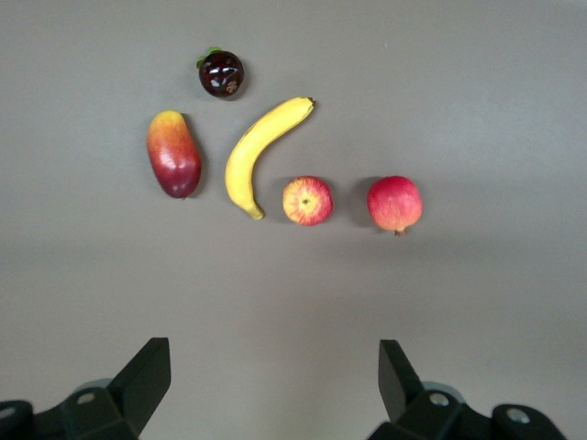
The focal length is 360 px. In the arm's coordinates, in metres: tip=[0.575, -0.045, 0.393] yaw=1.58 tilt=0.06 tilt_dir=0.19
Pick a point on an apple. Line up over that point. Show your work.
Apple: pixel (308, 206)
Where the gripper would land: (286, 225)
Error right in the image ≈ 0.031 m
Error up in the image ≈ 0.036 m
Image right, in the arm's axes = (cos(yaw), sin(yaw)) = (cos(1.58), sin(1.58)) = (-0.009, 1.000)
Image up, in the arm's axes = (-sin(yaw), cos(yaw)) = (-1.000, -0.009)
Move = error right × image right + error up × image up = 0.031 × (-0.009, 1.000) + 0.036 × (-1.000, -0.009) = (-0.036, 0.031) m
Goal = tip + move = (0.575, -0.045) + (-0.036, 0.031) = (0.539, -0.014) m
Distance to move = √((-0.036)² + 0.031²) = 0.048 m
Lined up before the move (within 0.02 m)? 0.048 ≥ 0.02, so no
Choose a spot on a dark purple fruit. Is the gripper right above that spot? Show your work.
Dark purple fruit: pixel (221, 68)
Where the gripper would land: (286, 225)
Error right in the image ≈ -0.079 m
Error up in the image ≈ 0.221 m
Image right, in the arm's axes = (cos(yaw), sin(yaw)) = (cos(1.58), sin(1.58)) = (-0.009, 1.000)
Image up, in the arm's axes = (-sin(yaw), cos(yaw)) = (-1.000, -0.009)
Move = error right × image right + error up × image up = -0.079 × (-0.009, 1.000) + 0.221 × (-1.000, -0.009) = (-0.220, -0.081) m
Goal = tip + move = (0.575, -0.045) + (-0.220, -0.081) = (0.355, -0.126) m
Distance to move = √((-0.220)² + (-0.081)²) = 0.234 m
Lined up (within 0.02 m)? 0.234 ≥ 0.02, so no
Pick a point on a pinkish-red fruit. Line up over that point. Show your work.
Pinkish-red fruit: pixel (394, 202)
Where the gripper would land: (286, 225)
Error right in the image ≈ 0.148 m
Error up in the image ≈ 0.040 m
Image right, in the arm's axes = (cos(yaw), sin(yaw)) = (cos(1.58), sin(1.58)) = (-0.009, 1.000)
Image up, in the arm's axes = (-sin(yaw), cos(yaw)) = (-1.000, -0.009)
Move = error right × image right + error up × image up = 0.148 × (-0.009, 1.000) + 0.040 × (-1.000, -0.009) = (-0.041, 0.148) m
Goal = tip + move = (0.575, -0.045) + (-0.041, 0.148) = (0.534, 0.103) m
Distance to move = √((-0.041)² + 0.148²) = 0.154 m
Lined up before the move (within 0.02 m)? 0.154 ≥ 0.02, so no
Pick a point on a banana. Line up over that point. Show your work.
Banana: pixel (294, 110)
Where the gripper would land: (286, 225)
Error right in the image ≈ 0.017 m
Error up in the image ≈ 0.167 m
Image right, in the arm's axes = (cos(yaw), sin(yaw)) = (cos(1.58), sin(1.58)) = (-0.009, 1.000)
Image up, in the arm's axes = (-sin(yaw), cos(yaw)) = (-1.000, -0.009)
Move = error right × image right + error up × image up = 0.017 × (-0.009, 1.000) + 0.167 × (-1.000, -0.009) = (-0.167, 0.015) m
Goal = tip + move = (0.575, -0.045) + (-0.167, 0.015) = (0.408, -0.030) m
Distance to move = √((-0.167)² + 0.015²) = 0.168 m
Lined up before the move (within 0.02 m)? 0.168 ≥ 0.02, so no
